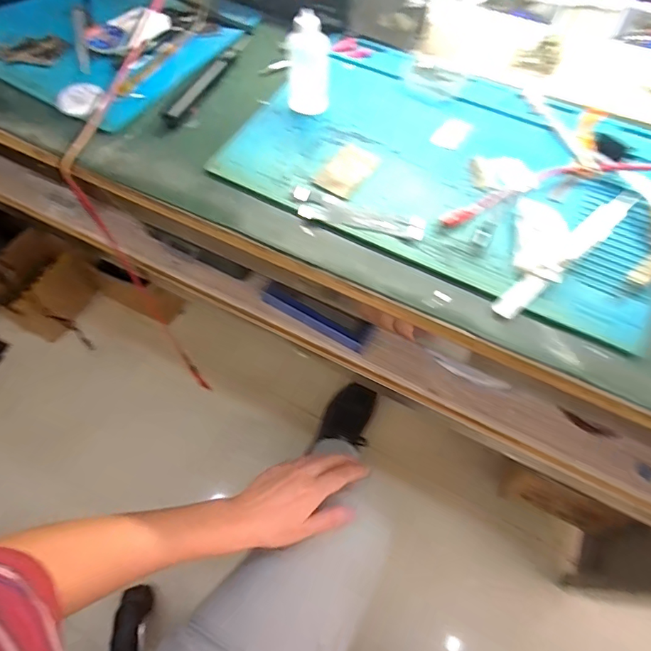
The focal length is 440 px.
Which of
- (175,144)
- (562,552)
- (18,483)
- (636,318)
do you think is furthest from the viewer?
(18,483)

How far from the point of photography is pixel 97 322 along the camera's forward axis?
115.0 cm

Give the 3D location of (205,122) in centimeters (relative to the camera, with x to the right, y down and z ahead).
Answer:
(-11.9, -20.0, 43.4)

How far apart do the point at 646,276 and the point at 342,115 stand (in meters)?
0.298

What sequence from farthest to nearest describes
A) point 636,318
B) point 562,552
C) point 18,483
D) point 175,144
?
point 18,483 → point 562,552 → point 175,144 → point 636,318

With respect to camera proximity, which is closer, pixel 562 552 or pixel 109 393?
pixel 562 552

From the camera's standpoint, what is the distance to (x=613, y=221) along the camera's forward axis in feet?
1.140

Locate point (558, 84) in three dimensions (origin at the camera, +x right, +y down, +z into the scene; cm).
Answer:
(24.3, -25.1, 45.9)

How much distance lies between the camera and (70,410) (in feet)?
3.669

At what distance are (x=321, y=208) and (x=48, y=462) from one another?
1065 millimetres

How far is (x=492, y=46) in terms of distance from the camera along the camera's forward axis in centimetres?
47.5

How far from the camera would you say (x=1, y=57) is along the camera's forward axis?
46.2 centimetres

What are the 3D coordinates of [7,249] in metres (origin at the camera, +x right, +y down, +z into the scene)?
(-0.745, -0.177, 1.033)

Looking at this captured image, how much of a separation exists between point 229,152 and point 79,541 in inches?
14.29

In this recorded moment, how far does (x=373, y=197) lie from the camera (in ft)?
1.240

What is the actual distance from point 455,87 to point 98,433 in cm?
110.0

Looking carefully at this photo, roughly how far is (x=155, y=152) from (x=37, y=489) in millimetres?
1004

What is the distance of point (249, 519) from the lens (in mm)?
460

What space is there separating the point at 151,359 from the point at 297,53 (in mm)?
944

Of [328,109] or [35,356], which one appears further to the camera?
[35,356]

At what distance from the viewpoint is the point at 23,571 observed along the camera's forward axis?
0.315 m

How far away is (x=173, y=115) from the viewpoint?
421mm

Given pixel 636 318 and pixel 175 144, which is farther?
pixel 175 144
